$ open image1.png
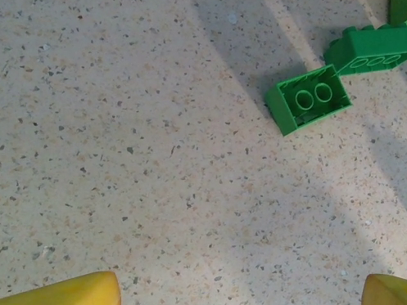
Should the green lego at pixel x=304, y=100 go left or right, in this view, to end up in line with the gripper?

left

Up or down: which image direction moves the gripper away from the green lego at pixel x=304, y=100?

down

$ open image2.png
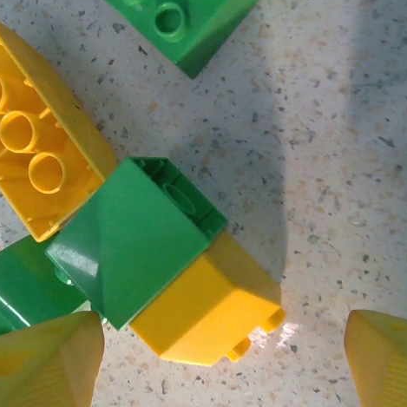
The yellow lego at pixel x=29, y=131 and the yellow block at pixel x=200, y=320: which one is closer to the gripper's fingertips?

yellow block

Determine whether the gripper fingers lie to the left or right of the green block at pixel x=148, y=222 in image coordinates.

right

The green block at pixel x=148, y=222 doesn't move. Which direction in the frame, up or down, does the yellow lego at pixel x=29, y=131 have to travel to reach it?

down

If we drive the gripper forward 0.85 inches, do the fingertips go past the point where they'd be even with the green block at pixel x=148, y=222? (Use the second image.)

yes

